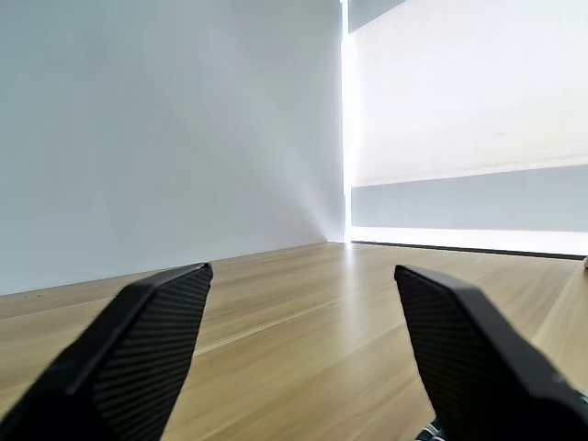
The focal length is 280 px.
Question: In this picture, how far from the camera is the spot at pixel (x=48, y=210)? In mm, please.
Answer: Estimated at 532 mm.

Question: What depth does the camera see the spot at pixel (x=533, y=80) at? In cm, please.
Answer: It's about 66.2 cm away.

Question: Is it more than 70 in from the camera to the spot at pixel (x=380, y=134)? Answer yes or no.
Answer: no

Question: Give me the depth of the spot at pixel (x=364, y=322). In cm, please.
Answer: 35.0 cm.

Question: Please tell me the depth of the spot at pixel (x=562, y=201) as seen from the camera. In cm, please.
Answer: The camera is 65.7 cm from the spot at pixel (x=562, y=201).

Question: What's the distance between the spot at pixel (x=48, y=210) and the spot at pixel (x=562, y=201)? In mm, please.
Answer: Somewhere around 1115 mm.

